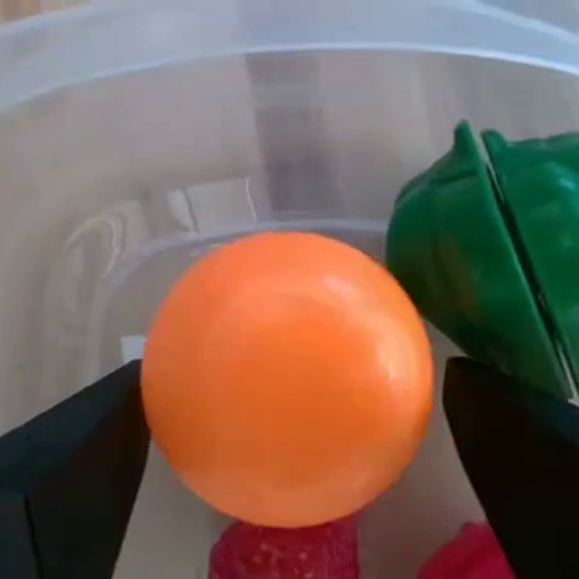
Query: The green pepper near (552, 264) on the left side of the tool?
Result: no
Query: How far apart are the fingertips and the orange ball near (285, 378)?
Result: It measures 1.2 inches.
